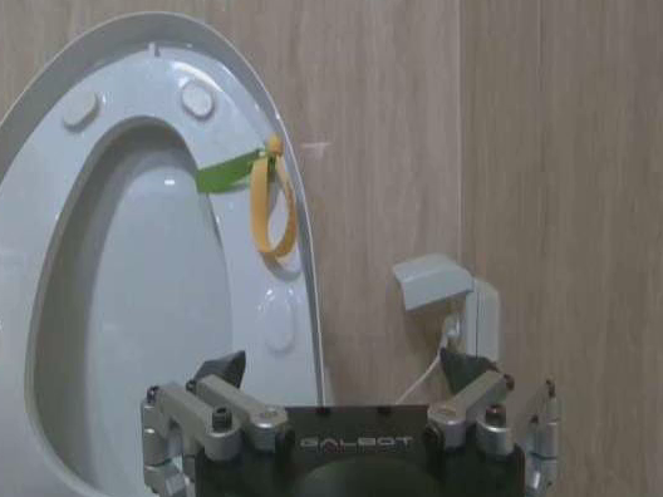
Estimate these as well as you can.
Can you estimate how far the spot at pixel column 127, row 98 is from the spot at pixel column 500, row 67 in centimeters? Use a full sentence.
The spot at pixel column 127, row 98 lies at a distance from the spot at pixel column 500, row 67 of about 52.4 centimetres.
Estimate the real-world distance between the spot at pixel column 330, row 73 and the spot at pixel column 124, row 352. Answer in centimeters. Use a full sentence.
The spot at pixel column 124, row 352 lies at a distance from the spot at pixel column 330, row 73 of about 45.5 centimetres.
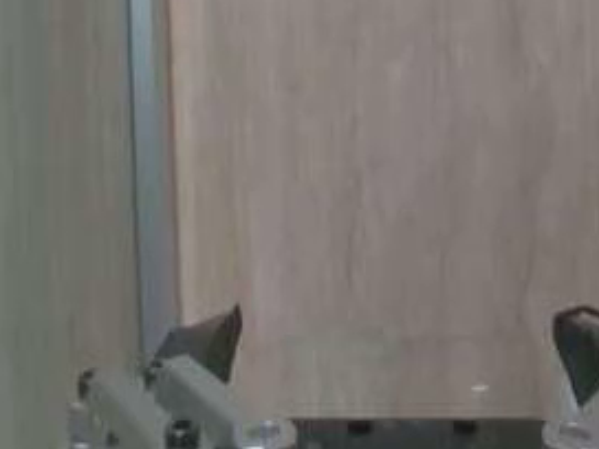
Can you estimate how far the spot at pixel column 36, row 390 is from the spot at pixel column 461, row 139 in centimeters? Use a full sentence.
The spot at pixel column 36, row 390 lies at a distance from the spot at pixel column 461, row 139 of about 41.3 centimetres.
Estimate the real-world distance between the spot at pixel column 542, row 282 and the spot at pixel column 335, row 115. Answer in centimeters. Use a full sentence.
The spot at pixel column 335, row 115 lies at a distance from the spot at pixel column 542, row 282 of about 23.5 centimetres.
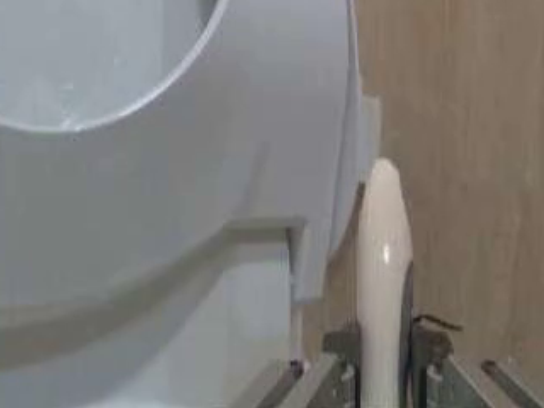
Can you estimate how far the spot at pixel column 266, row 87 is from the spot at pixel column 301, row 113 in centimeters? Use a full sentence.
The spot at pixel column 266, row 87 lies at a distance from the spot at pixel column 301, row 113 of about 3.0 centimetres.
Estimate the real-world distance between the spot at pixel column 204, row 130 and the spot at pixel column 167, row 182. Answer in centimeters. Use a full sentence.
The spot at pixel column 167, row 182 lies at a distance from the spot at pixel column 204, row 130 of about 2.9 centimetres.
